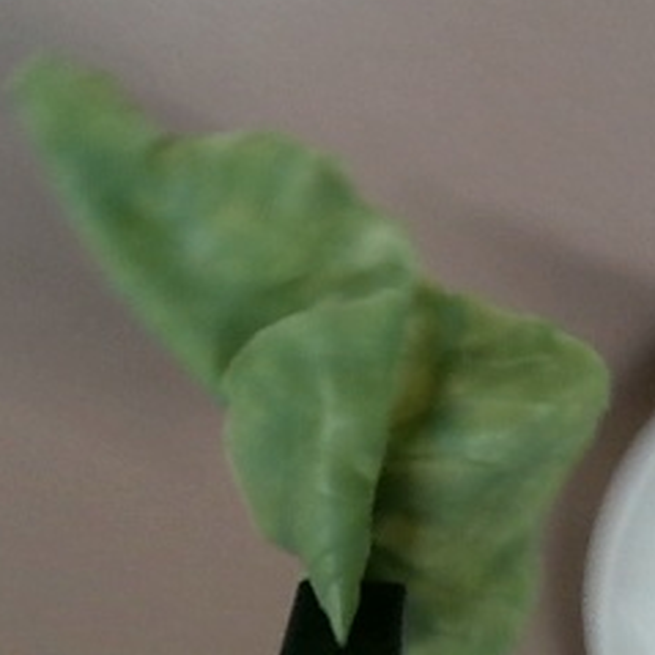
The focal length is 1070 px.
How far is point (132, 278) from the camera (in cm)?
15.0
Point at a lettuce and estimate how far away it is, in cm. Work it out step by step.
Location: (412, 420)
Opposite edges: (59, 193), (538, 546)
Size in the image = sqrt((538 - 59)^2 + (546 - 193)^2) = 595 px
True size: about 8.8 cm
Depth = focal length * true size / size in the image = 1070 * 8.8 / 595 = 15.8 cm
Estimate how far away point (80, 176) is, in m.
0.149
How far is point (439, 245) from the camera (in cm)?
33.2
